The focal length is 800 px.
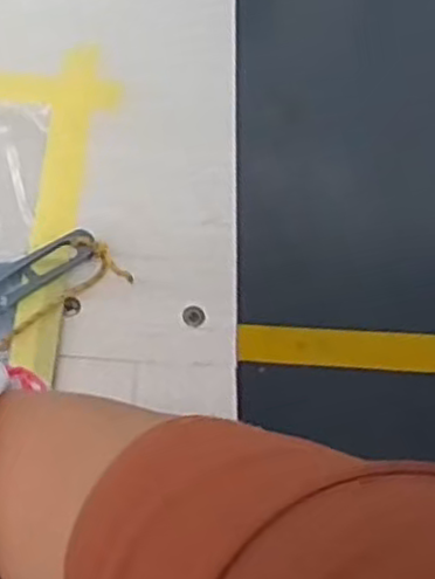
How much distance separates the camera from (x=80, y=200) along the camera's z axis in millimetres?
462

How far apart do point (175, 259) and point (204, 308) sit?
3.3 cm

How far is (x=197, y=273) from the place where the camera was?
454 mm

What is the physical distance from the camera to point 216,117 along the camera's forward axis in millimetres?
497

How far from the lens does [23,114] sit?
1.590 ft

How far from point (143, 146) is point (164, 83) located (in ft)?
0.171

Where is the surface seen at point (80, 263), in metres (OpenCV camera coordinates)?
(-0.076, -0.014, 0.440)

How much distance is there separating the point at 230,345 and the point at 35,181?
0.151 m

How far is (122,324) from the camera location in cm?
43.6

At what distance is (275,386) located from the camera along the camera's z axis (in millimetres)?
1423

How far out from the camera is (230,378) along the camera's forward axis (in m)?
0.426

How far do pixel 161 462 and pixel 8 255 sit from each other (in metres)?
0.232

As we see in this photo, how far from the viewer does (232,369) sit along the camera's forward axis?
0.428 meters

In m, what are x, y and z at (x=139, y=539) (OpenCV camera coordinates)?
(-0.023, 0.071, 0.235)

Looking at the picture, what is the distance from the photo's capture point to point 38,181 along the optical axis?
466 millimetres

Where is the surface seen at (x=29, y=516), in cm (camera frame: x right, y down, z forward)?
(-6.4, 7.7, 27.5)
